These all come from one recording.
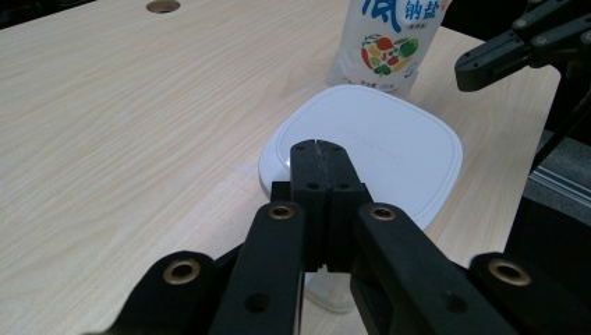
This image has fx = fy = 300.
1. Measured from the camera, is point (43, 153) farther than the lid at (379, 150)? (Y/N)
Y
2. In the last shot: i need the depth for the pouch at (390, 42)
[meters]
approximately 0.266m
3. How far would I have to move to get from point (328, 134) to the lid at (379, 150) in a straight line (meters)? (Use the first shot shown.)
approximately 0.022m
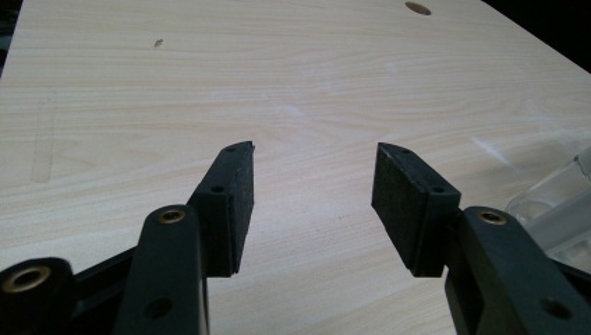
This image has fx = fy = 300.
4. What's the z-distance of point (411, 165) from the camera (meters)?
approximately 0.092m
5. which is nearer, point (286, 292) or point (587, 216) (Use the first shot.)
point (286, 292)
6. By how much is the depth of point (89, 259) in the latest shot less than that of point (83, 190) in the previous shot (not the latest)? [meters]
0.083m
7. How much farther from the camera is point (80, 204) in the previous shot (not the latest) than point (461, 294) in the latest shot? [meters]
0.161m
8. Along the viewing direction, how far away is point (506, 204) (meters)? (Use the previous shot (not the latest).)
approximately 0.259m
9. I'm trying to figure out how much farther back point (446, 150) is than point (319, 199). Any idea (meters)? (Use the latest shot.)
approximately 0.072m
